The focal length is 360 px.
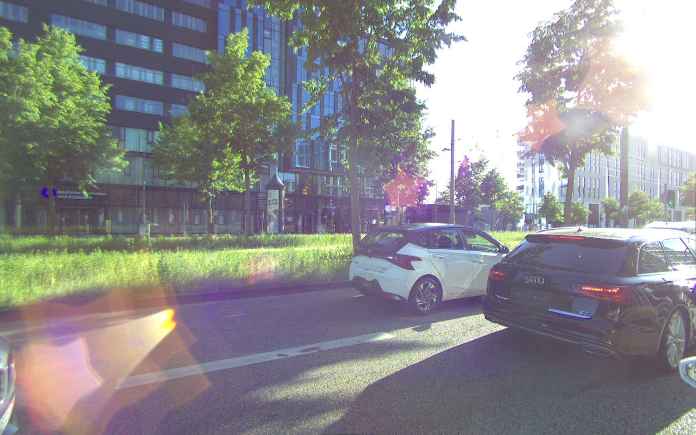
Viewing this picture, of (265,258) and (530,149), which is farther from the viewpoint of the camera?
(530,149)

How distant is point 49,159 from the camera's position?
23.9 m

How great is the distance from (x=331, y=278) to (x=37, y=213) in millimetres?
42985

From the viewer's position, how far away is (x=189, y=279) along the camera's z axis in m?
6.81

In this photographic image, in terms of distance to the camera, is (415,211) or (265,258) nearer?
(265,258)

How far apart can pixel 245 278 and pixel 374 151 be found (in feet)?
50.5

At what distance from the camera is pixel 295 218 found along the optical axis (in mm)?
47157

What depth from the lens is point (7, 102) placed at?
1352cm

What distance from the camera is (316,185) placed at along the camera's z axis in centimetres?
4920

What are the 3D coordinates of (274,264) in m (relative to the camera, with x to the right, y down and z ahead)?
(-1.74, 0.97, 8.14)

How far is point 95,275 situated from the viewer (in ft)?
21.6

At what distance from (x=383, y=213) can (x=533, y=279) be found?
50859 mm

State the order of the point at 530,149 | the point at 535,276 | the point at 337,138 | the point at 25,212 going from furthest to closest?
the point at 25,212
the point at 530,149
the point at 337,138
the point at 535,276

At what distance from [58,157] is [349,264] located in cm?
2535

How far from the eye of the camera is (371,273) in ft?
19.3

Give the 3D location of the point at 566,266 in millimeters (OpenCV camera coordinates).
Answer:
(2309, 478, 3821)

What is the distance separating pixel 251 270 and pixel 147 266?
76.4 inches

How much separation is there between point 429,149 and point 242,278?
59.8ft

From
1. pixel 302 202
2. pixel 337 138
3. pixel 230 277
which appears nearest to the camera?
pixel 230 277

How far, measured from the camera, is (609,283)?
3.51 meters

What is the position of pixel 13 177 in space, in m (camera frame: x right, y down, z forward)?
(-20.94, -2.52, 22.19)

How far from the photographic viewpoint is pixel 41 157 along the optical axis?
2613 centimetres

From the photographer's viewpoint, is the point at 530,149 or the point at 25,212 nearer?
the point at 530,149
